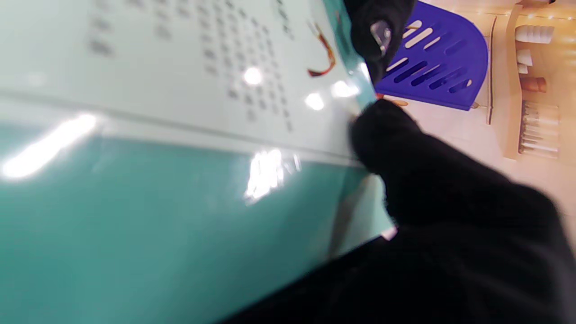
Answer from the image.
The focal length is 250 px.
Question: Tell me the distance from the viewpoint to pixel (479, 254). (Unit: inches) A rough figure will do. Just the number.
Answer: 2

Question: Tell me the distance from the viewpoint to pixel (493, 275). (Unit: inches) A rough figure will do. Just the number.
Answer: 2

